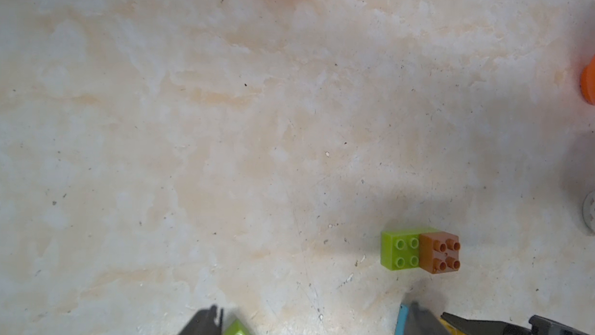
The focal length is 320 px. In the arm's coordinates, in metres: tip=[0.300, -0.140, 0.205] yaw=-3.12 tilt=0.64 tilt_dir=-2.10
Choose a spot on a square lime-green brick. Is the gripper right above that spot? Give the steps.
Square lime-green brick: at (397, 242)
Spot straight below the gripper: (222, 212)
Gap right in the picture ≈ 0.158 m
Gap up in the picture ≈ -0.033 m
Picture right, in the arm's axes = (cos(yaw), sin(yaw)) = (cos(-3.12), sin(-3.12)) = (-1.000, -0.022)
Picture up, in the arm's axes = (-sin(yaw), cos(yaw)) = (0.022, -1.000)
Move = gap right × picture right + gap up × picture up = 0.158 × (-1.000, -0.022) + (-0.033) × (0.022, -1.000) = (-0.159, 0.030) m
Goal = tip + move = (0.300, -0.140) + (-0.159, 0.030) = (0.141, -0.110) m
Distance to move = √((-0.159)² + 0.030²) = 0.162 m
Lined up (within 0.02 m)? 0.162 ≥ 0.02, so no
